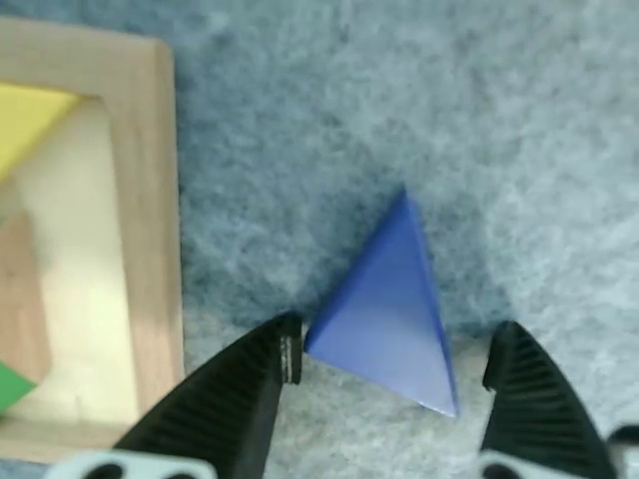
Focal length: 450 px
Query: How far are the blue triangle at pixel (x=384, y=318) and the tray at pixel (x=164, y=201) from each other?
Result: 5.4 cm.
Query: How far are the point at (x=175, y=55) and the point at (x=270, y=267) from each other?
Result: 5.0 cm.
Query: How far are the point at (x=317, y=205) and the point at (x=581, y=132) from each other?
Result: 5.6 cm.
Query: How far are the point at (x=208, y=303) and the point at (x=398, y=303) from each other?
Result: 4.8 cm.
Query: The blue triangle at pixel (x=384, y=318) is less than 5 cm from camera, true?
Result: No.
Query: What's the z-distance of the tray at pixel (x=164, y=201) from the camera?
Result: 9.1 cm.
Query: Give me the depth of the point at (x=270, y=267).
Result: 10.8 cm.
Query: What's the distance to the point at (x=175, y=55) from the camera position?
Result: 8.6 cm.
